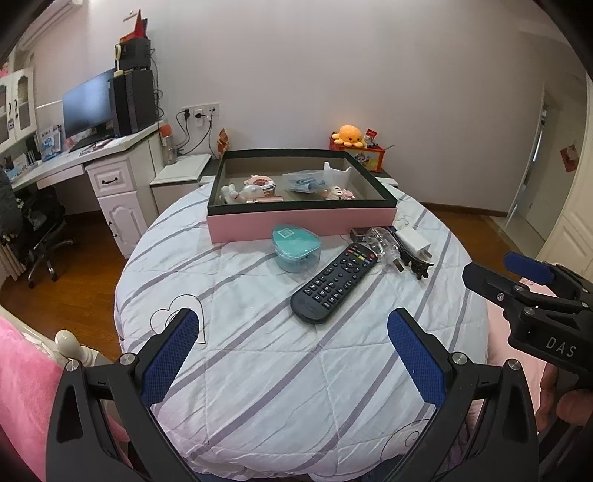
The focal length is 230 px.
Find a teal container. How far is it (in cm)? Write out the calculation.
Pixel: (297, 246)
Edge pixels: (274, 248), (320, 248)
Apparent size = 320 - 274 = 46 px
Physical size ≈ 5.5 cm
Depth = focal length × physical size / apparent size = 230 × 5.5 / 46 = 27.5 cm
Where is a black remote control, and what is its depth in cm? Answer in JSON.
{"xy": [318, 300], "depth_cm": 23.6}
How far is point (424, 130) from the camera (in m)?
1.409
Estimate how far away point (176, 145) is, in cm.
131.4
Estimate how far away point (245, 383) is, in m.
0.172
